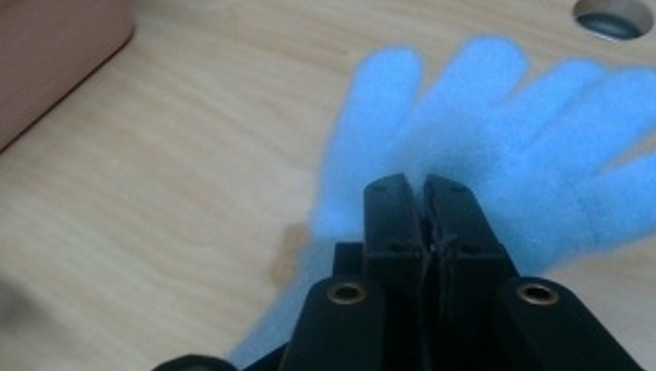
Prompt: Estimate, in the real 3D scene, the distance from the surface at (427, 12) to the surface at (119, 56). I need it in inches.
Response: around 8.4in

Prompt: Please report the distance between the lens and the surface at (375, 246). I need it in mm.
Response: around 84mm

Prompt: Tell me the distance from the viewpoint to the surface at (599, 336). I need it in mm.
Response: around 60mm

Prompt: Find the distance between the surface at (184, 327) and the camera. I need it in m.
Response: around 0.229m

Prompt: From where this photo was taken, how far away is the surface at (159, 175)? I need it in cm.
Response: around 28.3cm

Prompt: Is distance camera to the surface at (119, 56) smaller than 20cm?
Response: nope

